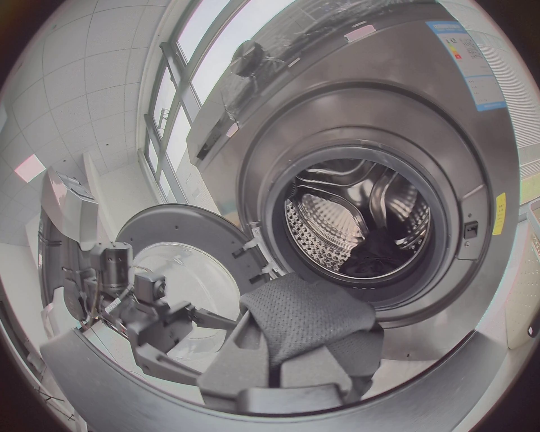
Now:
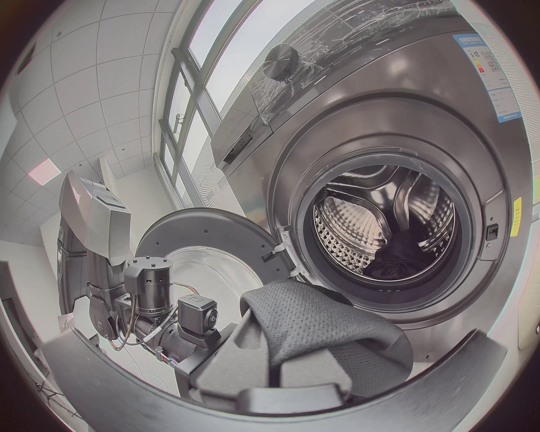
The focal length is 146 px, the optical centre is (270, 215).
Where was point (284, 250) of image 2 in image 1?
[256, 246]
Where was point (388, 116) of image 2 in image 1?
[351, 107]
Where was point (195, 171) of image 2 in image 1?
[180, 168]
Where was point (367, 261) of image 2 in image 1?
[344, 258]
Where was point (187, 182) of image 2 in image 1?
[171, 179]
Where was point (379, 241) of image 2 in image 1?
[357, 239]
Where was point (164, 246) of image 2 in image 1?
[138, 242]
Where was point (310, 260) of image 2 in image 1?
[282, 257]
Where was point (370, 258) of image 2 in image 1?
[347, 255]
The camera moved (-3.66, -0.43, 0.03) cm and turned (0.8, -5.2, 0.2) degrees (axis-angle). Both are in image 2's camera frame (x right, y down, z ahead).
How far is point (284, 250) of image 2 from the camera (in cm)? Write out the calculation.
Match in image 1: (256, 246)
Lens distortion: small
With the camera's turn undone = (256, 246) rotated by (-0.8, 5.2, -0.2) degrees = (269, 248)
Shift in x = 269 - 284 = -15 px
Pixels from centre = 269 - 270 = -1 px
Depth = (focal length · move right - pixels from centre · move ahead) / shift = (146 · (-3.66) - (-1) · 0.03) / (-15) = (-534.36 - (-0.03)) / (-15) = -534.33 / (-15) = 35.6 cm
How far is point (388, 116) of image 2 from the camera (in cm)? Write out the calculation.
Match in image 1: (351, 107)
Lens distortion: too large to triangulate
Estimated depth ≈ 12.2 cm
